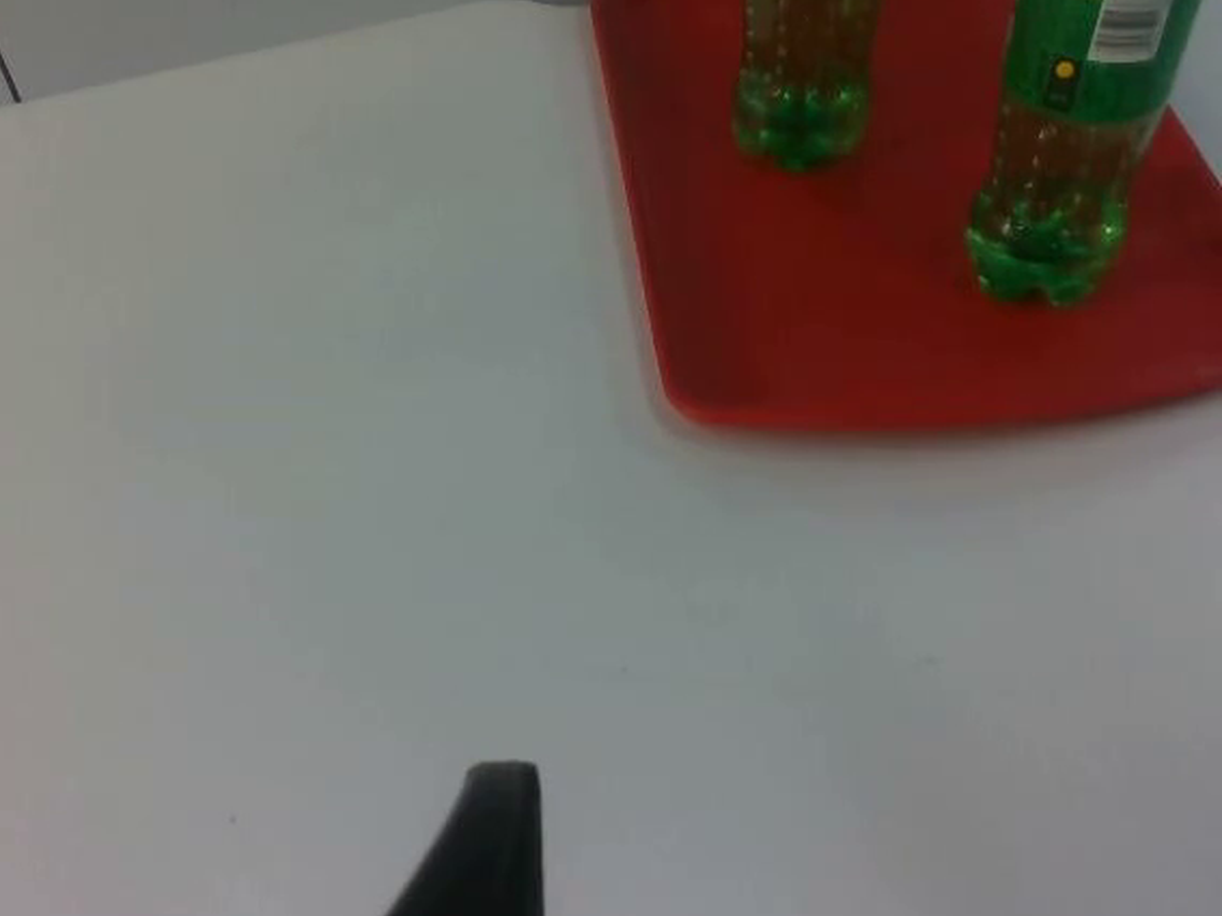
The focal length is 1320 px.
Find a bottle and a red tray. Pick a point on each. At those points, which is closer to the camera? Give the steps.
Bottle: pixel (1104, 14), depth ≈ 45.4 cm
Red tray: pixel (817, 302), depth ≈ 56.6 cm
Compare the depths: 45.4 < 56.6
Closer to the camera: bottle
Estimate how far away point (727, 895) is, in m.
0.406
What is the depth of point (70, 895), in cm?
42.1
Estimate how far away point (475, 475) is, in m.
0.520
